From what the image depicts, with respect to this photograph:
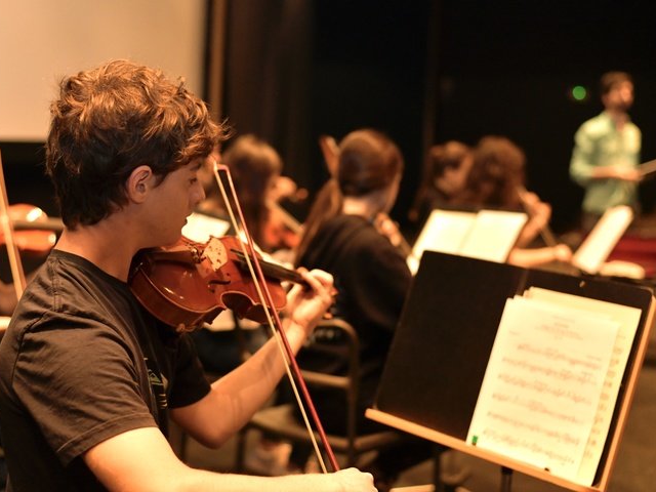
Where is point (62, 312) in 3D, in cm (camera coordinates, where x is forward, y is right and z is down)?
(103, -34, 9)

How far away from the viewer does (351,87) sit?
23.8 feet

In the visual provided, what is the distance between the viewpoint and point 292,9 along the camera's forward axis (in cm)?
536

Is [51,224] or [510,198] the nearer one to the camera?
[51,224]

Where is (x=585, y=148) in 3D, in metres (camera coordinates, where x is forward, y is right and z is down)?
(5.66, 1.82, -0.69)

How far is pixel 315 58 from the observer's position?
22.2ft

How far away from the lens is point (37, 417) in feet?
3.27

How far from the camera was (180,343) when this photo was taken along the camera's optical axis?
1395 mm

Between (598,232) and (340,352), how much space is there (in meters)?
1.71

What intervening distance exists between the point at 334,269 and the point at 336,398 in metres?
0.37

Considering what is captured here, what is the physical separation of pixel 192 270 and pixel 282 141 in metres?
4.04

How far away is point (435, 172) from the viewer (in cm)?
520

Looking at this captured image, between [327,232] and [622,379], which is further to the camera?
[327,232]

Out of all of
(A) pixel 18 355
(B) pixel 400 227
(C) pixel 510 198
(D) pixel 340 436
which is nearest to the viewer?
(A) pixel 18 355

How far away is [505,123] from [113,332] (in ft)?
25.9

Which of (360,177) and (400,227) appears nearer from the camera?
(360,177)

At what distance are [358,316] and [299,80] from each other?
3.47 m

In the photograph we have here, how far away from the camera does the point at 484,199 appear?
12.7 ft

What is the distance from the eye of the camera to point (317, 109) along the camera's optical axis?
6839 millimetres

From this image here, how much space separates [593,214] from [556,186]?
2.85 metres

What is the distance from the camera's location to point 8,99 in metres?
3.53

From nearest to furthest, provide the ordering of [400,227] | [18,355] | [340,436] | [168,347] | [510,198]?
[18,355] → [168,347] → [340,436] → [510,198] → [400,227]

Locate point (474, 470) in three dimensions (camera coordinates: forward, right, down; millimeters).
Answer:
(3050, 555, 856)
